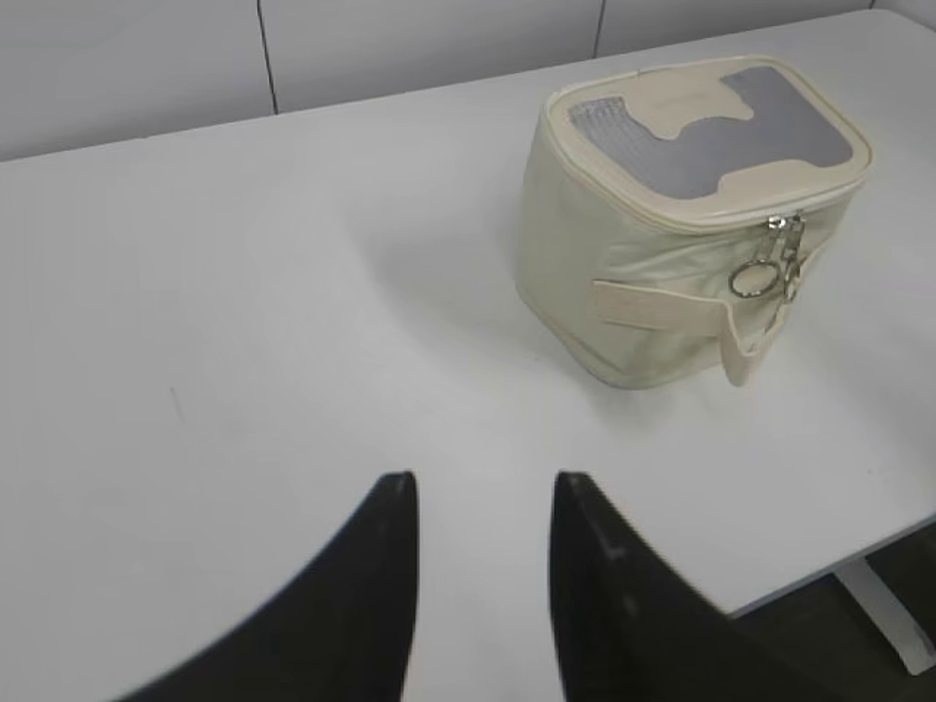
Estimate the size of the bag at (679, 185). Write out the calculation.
Actual size ~ 23.2 cm
Edge pixels: (579, 361), (754, 56)
Size in the image = sqrt((754 - 579)**2 + (361 - 56)**2) = 352 px
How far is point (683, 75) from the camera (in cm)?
46.6
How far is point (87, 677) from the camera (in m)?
0.329
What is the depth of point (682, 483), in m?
0.417
